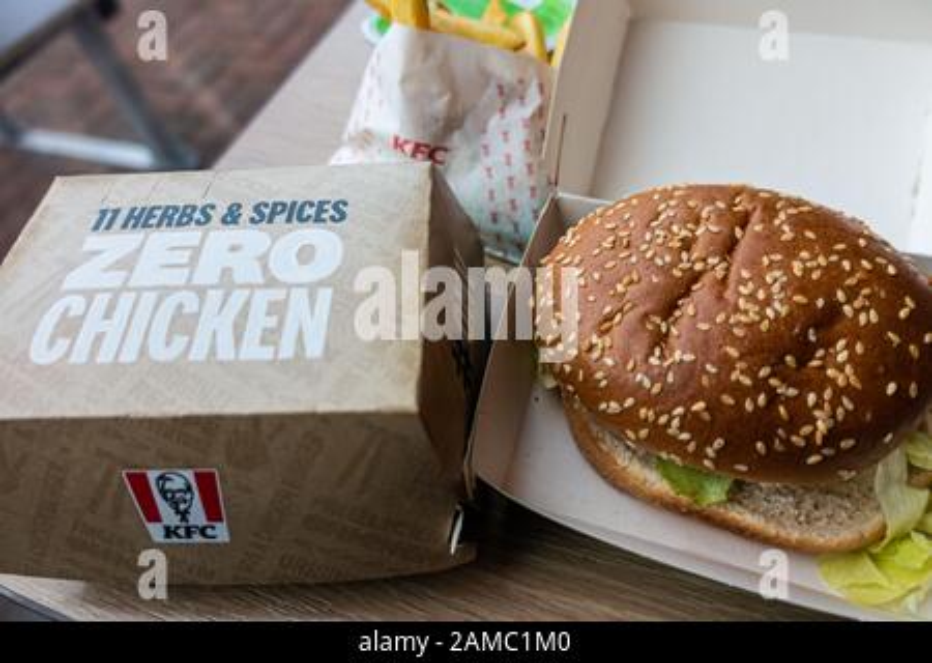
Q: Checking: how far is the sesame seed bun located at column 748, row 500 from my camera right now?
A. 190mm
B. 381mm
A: B.
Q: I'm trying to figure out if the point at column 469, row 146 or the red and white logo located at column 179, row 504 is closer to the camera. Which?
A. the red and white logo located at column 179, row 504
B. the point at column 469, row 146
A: A.
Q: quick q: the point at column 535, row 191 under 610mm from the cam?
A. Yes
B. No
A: A.
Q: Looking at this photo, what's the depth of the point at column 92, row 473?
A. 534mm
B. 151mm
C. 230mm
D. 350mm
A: D.
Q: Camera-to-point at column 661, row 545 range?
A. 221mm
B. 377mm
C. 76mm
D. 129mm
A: B.
